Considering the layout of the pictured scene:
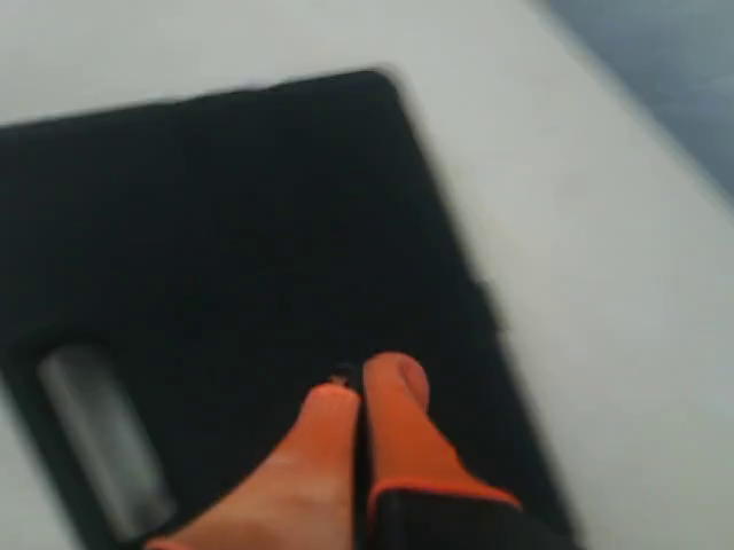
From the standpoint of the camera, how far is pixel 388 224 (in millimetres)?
309

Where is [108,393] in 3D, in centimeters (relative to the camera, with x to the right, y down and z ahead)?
(-11.3, 6.3, 25.1)

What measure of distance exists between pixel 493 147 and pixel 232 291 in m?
0.202

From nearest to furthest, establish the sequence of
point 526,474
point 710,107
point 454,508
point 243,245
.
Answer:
1. point 454,508
2. point 243,245
3. point 526,474
4. point 710,107

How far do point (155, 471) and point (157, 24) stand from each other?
212 millimetres

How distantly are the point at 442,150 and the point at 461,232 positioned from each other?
0.052m

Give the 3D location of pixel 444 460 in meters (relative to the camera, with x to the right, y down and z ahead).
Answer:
(0.011, 0.029, 0.080)

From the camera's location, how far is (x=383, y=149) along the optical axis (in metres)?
0.310

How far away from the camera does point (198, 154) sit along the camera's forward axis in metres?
0.268

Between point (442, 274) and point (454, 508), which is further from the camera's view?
point (442, 274)

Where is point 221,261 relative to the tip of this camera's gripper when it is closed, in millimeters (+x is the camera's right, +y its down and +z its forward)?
(-68, -27, 149)

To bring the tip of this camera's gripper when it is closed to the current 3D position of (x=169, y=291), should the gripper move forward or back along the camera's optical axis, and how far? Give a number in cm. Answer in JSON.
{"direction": "forward", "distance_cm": 13.8}

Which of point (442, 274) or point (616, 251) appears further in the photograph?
point (616, 251)

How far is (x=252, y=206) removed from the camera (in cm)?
27.7

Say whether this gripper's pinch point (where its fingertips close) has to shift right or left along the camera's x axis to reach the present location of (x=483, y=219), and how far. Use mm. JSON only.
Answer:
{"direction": "right", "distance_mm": 76}

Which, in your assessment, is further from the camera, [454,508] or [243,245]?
[243,245]

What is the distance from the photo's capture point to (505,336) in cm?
36.2

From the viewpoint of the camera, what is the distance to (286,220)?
0.283 meters

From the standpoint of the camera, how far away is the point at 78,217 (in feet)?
0.803

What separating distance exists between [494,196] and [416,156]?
0.255 ft

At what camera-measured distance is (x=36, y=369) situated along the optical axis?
238 millimetres

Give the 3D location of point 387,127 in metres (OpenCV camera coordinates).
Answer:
(0.012, -0.068, 0.312)

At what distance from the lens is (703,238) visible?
45.9cm

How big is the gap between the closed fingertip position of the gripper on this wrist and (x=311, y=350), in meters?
0.167

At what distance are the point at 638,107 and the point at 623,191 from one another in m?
0.102

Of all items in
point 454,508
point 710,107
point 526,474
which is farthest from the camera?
point 710,107

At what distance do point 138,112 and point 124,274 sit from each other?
73 mm
